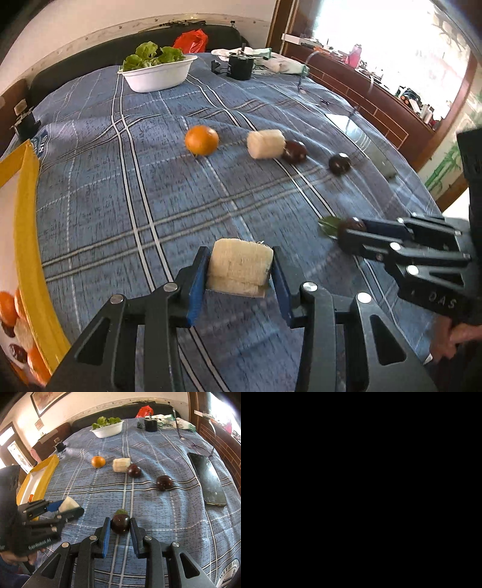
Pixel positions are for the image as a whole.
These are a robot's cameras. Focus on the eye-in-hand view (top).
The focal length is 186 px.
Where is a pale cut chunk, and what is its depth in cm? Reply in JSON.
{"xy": [239, 270], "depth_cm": 9.5}
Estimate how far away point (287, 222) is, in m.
0.157
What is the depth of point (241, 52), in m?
0.326
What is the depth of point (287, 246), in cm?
14.3
